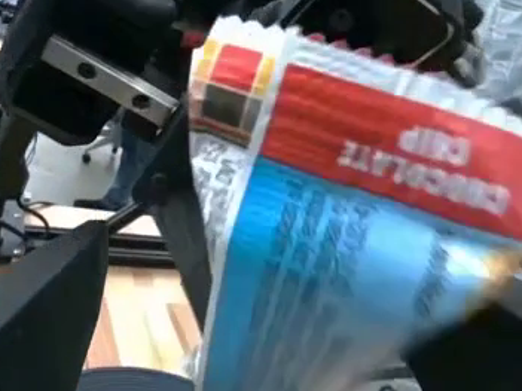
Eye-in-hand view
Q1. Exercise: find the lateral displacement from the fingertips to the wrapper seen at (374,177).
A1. Relative to the jaws, the side-to-side position of the wrapper seen at (374,177) is 12 mm to the right.

